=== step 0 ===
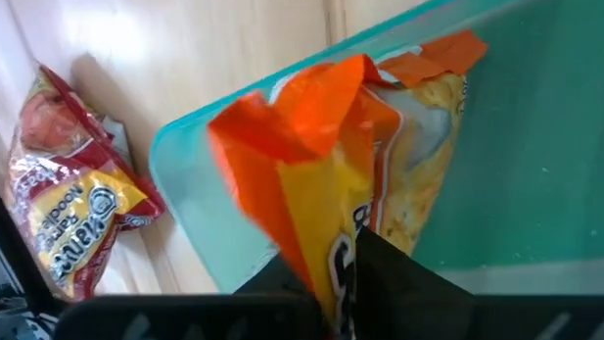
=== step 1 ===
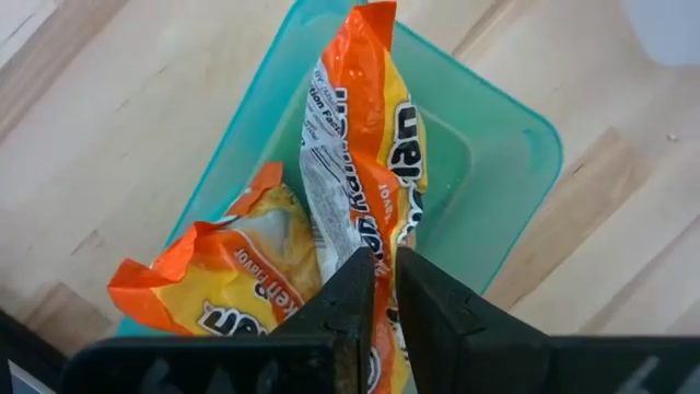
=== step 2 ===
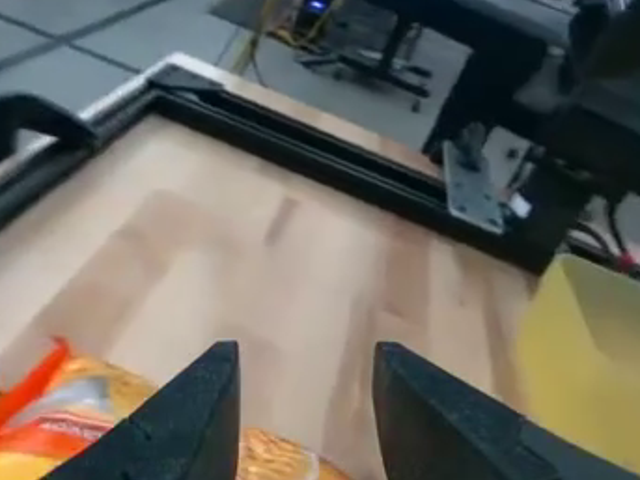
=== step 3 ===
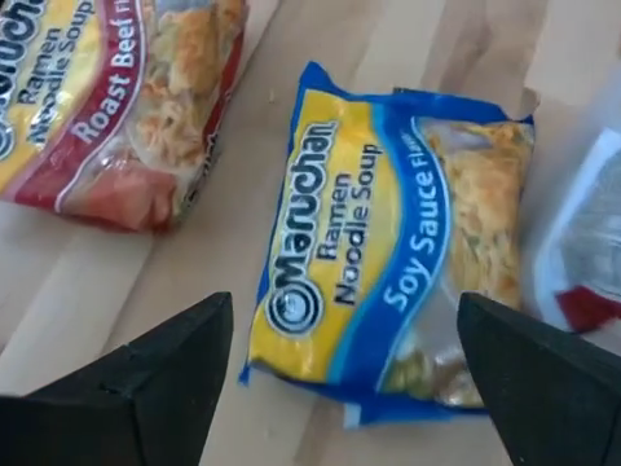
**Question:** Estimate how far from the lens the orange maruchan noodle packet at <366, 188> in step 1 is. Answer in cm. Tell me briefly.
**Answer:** Depth: 10.9 cm.

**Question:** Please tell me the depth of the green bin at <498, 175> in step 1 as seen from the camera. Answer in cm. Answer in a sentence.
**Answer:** It's about 21.5 cm away.

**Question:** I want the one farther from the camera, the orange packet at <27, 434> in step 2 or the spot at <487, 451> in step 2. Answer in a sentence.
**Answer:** I'd go with the orange packet at <27, 434> in step 2.

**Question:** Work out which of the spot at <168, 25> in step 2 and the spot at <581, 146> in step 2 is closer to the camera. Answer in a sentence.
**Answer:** That would be the spot at <581, 146> in step 2.

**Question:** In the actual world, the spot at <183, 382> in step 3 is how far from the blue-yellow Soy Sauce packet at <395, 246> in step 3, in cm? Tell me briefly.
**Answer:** Around 10.3 cm.

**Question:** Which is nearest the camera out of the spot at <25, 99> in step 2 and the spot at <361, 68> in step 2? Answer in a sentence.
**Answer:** I'd say the spot at <25, 99> in step 2.

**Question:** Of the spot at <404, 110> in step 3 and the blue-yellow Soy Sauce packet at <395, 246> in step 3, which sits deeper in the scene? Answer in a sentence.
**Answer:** The spot at <404, 110> in step 3 is the farther one.

